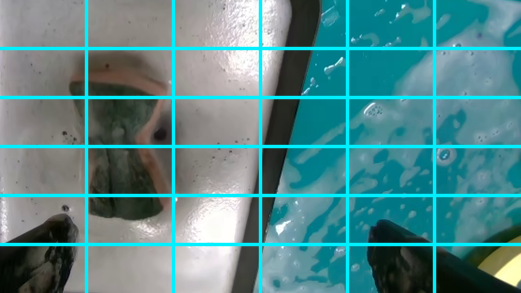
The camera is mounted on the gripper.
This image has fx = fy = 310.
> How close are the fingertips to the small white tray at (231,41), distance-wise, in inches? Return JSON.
{"answer_in": 4.9}
